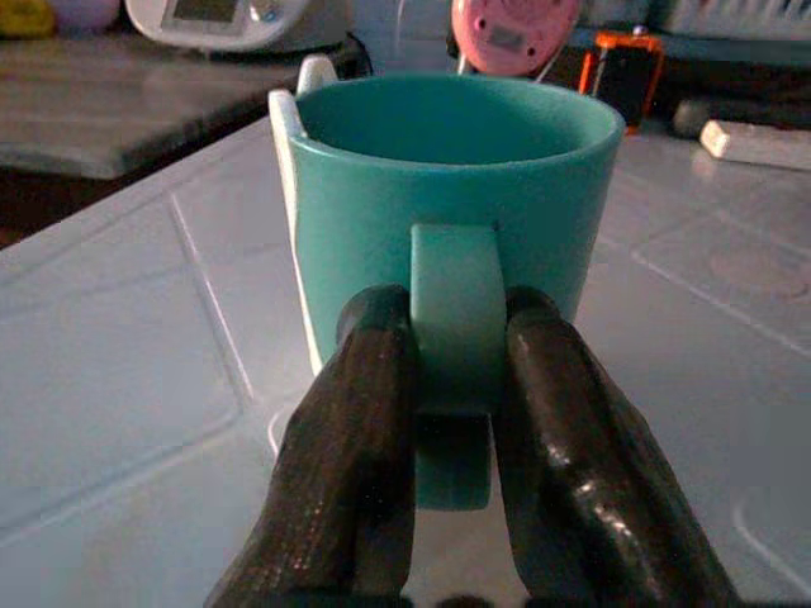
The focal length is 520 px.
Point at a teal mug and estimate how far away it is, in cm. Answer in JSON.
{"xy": [451, 186], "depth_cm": 9.0}
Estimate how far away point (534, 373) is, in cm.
6.7
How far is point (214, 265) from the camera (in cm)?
23.7
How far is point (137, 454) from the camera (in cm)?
14.6
